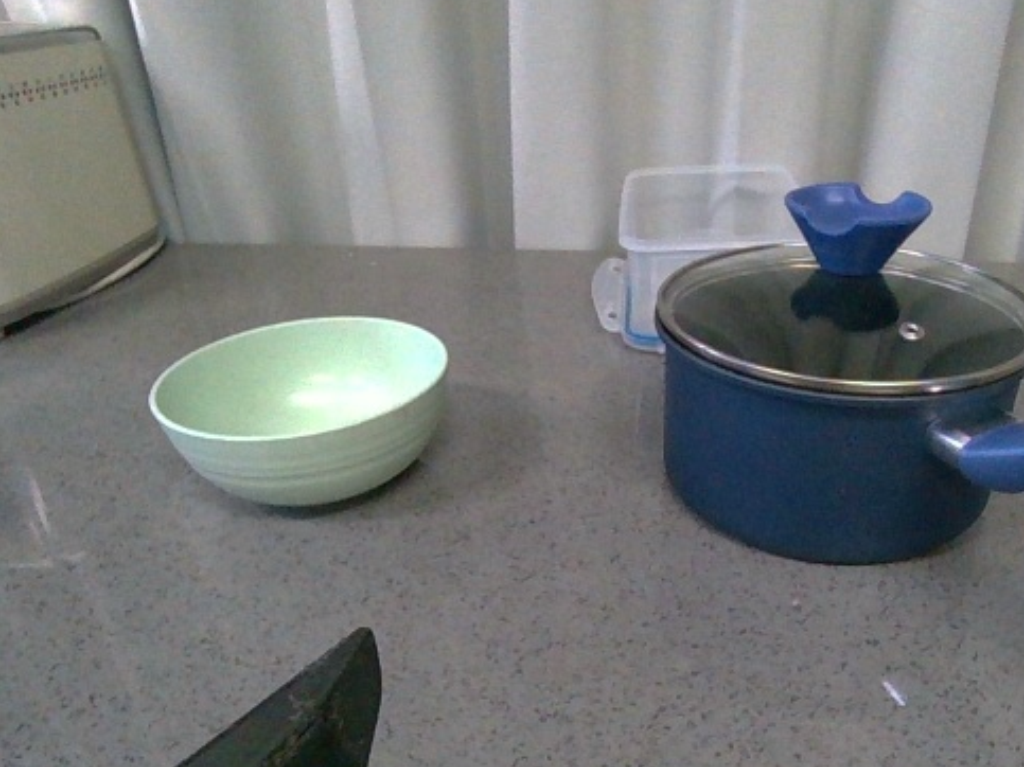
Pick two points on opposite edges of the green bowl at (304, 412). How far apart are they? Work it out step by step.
Real span ≈ 12.4 cm
Edges: (153, 412), (442, 412)
Apparent span = 442 - 153 = 289 px
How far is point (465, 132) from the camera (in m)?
0.72
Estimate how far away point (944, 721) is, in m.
0.29
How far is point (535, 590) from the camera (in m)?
0.35
